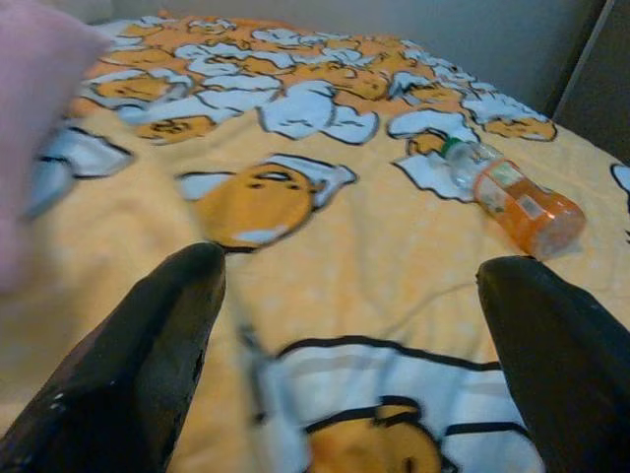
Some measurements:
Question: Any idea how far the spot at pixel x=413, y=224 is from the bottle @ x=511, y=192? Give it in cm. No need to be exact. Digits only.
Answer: 10

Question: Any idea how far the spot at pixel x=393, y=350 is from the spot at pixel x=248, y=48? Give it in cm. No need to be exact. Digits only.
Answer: 86

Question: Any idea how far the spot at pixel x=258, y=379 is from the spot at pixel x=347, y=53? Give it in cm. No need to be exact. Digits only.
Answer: 94

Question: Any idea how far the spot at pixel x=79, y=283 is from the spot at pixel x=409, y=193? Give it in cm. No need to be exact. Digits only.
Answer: 31

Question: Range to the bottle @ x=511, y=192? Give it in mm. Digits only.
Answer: 378

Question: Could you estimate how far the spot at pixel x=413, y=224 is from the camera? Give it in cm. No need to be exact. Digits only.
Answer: 38

